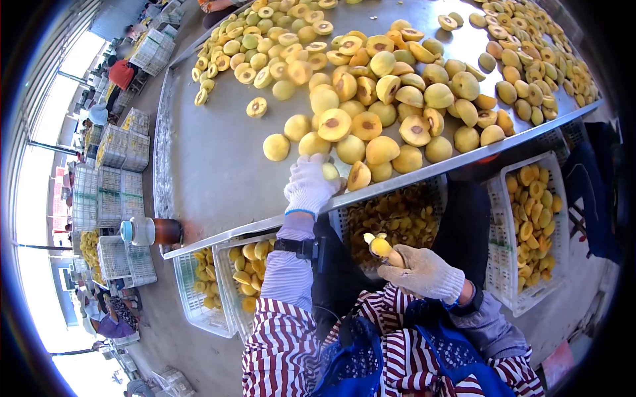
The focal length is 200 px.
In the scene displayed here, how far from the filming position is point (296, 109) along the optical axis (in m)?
0.551

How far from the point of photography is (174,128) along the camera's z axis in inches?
29.20

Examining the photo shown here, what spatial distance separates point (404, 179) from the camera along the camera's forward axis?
14.41 inches

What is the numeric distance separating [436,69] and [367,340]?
0.579 metres

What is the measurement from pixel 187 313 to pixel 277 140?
1.006m

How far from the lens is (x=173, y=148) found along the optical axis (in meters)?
0.725

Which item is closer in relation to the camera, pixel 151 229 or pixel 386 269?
pixel 386 269

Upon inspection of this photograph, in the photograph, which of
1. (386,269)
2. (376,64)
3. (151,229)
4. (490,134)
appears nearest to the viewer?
(386,269)

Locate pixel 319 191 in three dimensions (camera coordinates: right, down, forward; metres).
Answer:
(0.005, -0.007, 0.379)

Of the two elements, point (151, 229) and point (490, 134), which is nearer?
point (490, 134)

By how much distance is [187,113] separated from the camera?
70.9cm

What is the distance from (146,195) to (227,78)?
1.604 metres

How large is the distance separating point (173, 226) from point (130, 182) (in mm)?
1444

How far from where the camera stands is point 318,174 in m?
0.403

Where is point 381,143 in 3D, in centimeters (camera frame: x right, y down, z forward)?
(12.7, -10.4, 38.6)

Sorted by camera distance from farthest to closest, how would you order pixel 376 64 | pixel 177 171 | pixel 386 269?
pixel 177 171, pixel 376 64, pixel 386 269

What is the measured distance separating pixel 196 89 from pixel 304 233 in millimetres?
841

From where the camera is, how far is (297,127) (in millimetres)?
471

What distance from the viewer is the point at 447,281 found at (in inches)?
8.54

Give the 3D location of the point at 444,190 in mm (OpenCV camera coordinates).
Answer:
(350, -14, 484)

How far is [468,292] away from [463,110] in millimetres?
354

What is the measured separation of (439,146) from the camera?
0.367m
